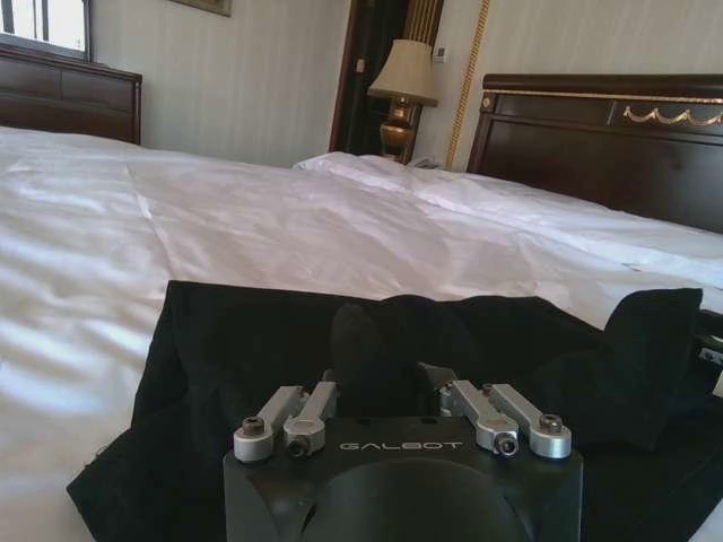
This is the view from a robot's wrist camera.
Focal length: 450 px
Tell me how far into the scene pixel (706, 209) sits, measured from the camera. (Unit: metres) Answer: 1.600 metres
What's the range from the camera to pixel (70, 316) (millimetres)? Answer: 358 millimetres
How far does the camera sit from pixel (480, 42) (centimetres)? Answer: 247.6 centimetres
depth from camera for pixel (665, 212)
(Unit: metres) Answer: 1.705 metres
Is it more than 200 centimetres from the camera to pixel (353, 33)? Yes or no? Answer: Yes
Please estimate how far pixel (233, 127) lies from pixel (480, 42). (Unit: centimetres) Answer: 195.3 centimetres
